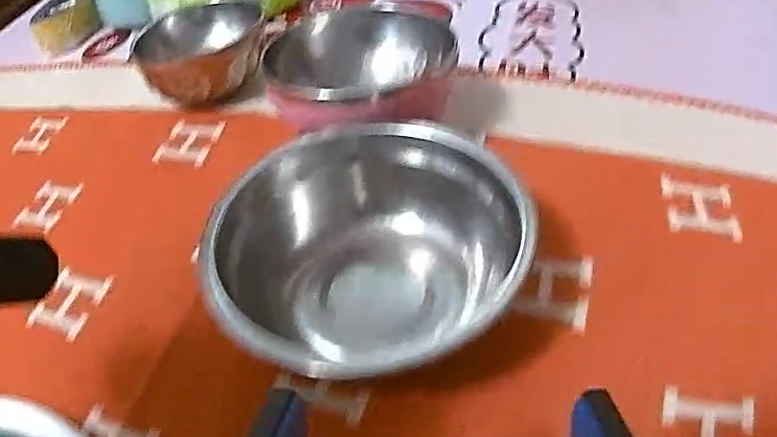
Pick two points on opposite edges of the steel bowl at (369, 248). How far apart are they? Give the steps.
Physical size ≈ 14.9 cm
Edges: (201, 282), (537, 215)
Apparent size = √((537 − 201)² + (282 − 215)²) = 343 px
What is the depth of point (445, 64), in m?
0.321
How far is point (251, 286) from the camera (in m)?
0.274
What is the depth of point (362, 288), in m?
0.294
